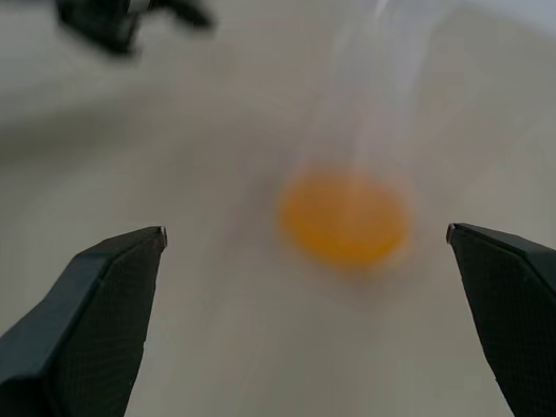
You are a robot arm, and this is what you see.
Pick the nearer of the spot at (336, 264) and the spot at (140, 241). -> The spot at (140, 241).
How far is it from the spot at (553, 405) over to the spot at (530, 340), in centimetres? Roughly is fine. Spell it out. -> One centimetre.
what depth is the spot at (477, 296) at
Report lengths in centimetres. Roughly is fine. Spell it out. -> Nine centimetres.
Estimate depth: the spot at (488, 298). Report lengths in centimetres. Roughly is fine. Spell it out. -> Eight centimetres.
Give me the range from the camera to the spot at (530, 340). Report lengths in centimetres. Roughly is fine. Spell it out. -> Seven centimetres.
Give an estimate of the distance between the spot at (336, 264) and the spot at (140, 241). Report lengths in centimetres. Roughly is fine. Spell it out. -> Nineteen centimetres.
